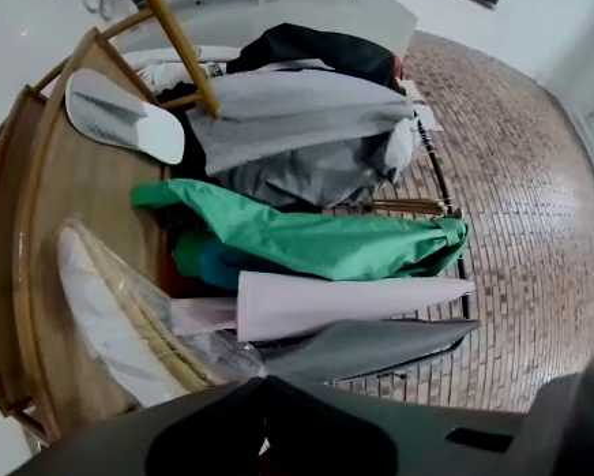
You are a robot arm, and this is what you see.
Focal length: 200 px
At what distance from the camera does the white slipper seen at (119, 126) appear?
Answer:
24.2 centimetres
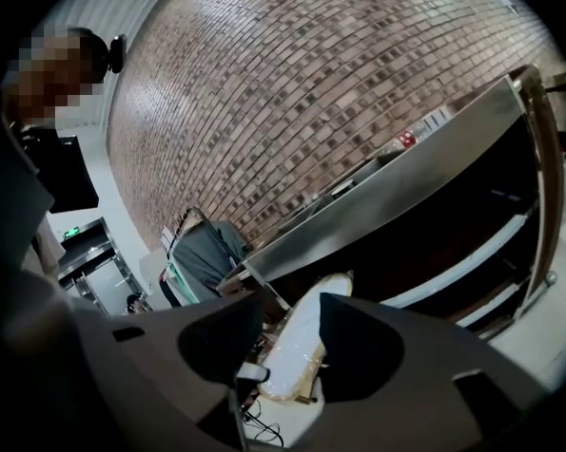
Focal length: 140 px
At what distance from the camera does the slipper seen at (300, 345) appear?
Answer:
16.8 centimetres
